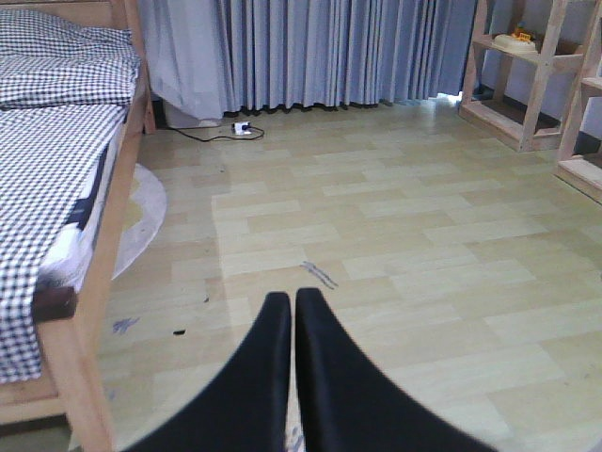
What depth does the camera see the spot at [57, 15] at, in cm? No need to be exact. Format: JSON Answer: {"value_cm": 240}
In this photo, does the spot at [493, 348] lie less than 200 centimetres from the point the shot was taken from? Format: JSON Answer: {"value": true}
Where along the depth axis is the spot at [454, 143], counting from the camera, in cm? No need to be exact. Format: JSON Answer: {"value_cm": 268}
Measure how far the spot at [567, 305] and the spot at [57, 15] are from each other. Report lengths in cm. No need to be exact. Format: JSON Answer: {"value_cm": 260}
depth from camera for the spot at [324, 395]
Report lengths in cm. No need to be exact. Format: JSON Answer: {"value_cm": 7}
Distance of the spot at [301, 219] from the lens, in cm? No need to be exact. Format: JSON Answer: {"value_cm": 195}
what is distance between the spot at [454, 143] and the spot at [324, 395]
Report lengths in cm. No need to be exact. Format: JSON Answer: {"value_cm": 280}
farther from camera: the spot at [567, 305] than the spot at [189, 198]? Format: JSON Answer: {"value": false}
